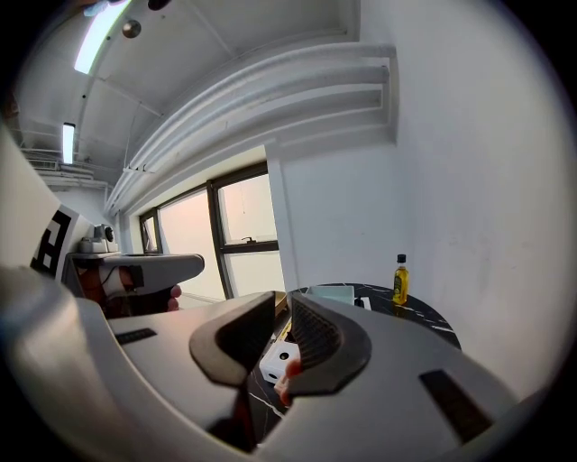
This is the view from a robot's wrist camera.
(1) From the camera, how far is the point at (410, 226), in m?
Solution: 0.812m.
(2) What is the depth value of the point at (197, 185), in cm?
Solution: 167.2cm.
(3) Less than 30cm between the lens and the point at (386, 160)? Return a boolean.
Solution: False
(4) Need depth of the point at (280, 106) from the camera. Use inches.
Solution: 35.6in.
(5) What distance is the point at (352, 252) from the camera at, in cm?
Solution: 95.9cm.
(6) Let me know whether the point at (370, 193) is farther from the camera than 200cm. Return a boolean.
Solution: False
